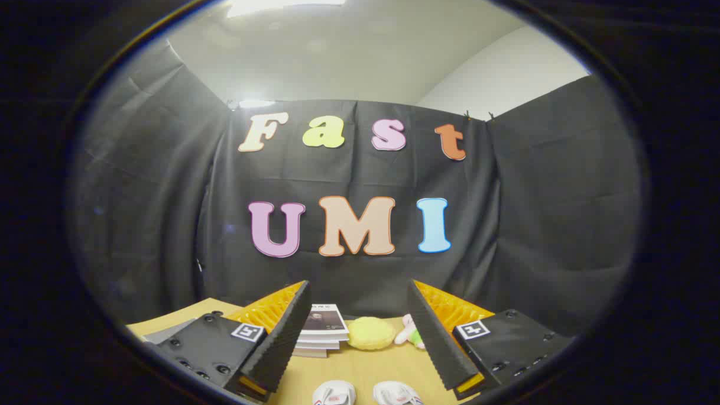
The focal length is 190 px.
depth of the spot at pixel (252, 216) - 908 mm
camera-to-spot at pixel (437, 272) distance - 850 mm
range the spot at pixel (255, 258) to the spot at pixel (273, 76) - 2302 mm
the spot at pixel (405, 226) ↔ the spot at pixel (252, 216) distance - 787 mm
closer to camera (the spot at pixel (226, 217) vs the spot at pixel (273, 76)) - the spot at pixel (226, 217)
the spot at pixel (308, 206) camera distance - 938 mm
depth reading for the spot at pixel (405, 226) - 926 mm
